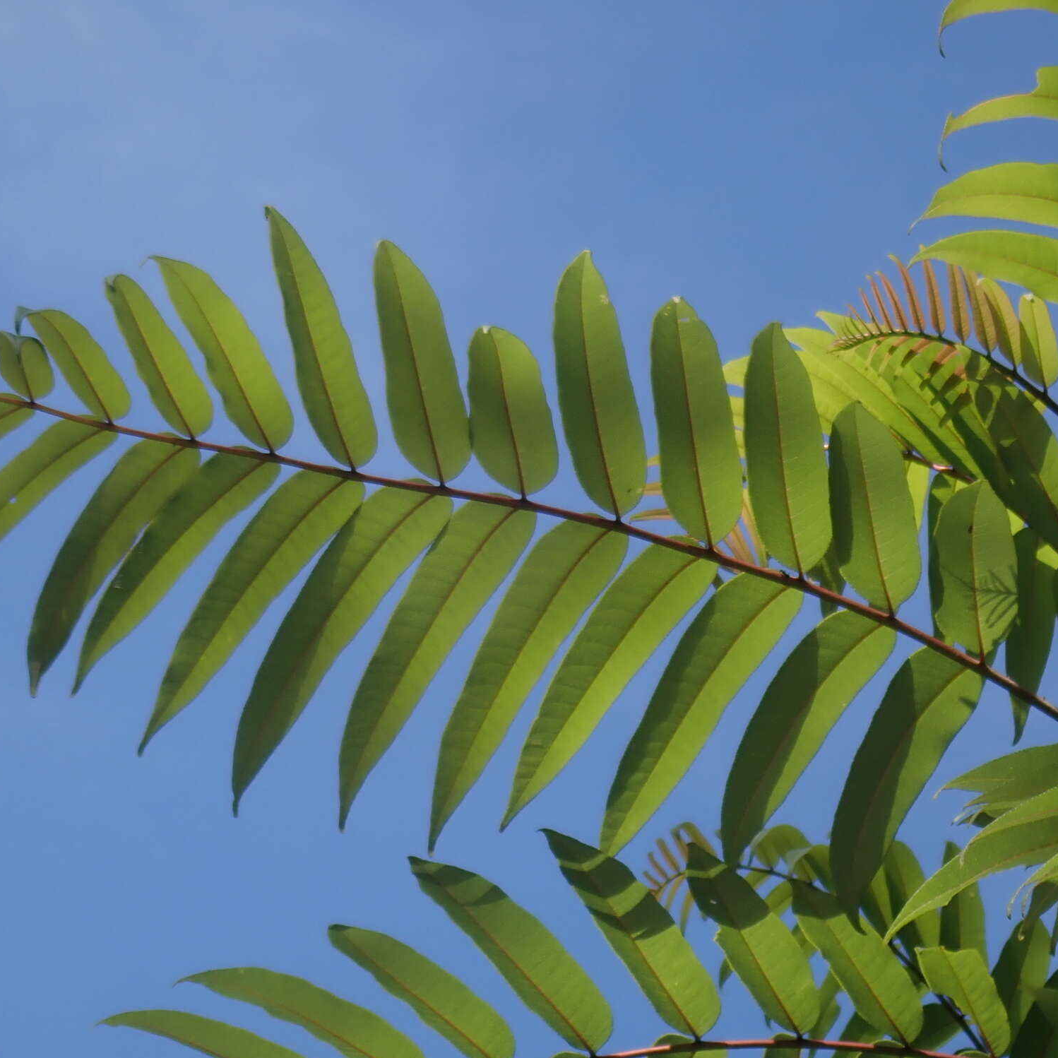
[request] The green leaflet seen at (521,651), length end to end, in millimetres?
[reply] about 122 mm
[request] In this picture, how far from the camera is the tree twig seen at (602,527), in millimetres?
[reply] about 676 mm
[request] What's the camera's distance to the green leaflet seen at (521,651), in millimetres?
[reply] about 667 mm
